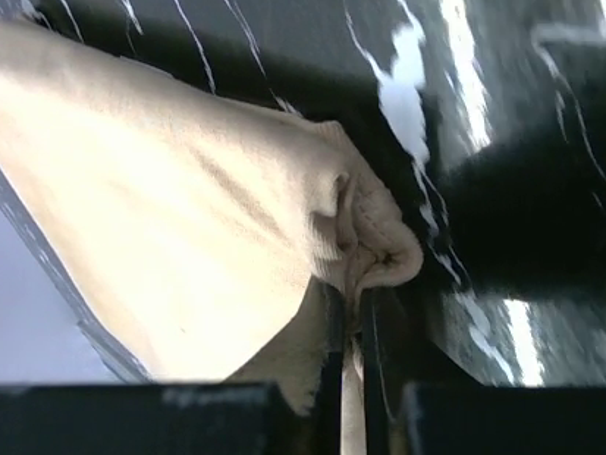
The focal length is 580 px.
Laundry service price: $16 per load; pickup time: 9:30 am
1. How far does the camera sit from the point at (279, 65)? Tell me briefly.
Approximately 12.9 centimeters.
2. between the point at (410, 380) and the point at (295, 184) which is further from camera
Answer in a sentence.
The point at (295, 184) is the more distant one.
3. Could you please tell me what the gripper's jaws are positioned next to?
The gripper's jaws are next to a bunched-up part of the tan cloth.
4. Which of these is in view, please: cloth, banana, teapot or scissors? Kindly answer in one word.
Cloth
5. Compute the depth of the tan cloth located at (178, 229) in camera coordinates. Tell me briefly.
Depth: 19.4 centimeters.
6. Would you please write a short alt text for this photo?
A robot gripper at a folded piece of light fabric lying on a shiny black surface with white marble-like veins.
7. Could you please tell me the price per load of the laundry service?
The laundry service costs $16 per load.
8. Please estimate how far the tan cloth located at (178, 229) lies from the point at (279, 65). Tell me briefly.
Close to 8.3 centimeters.
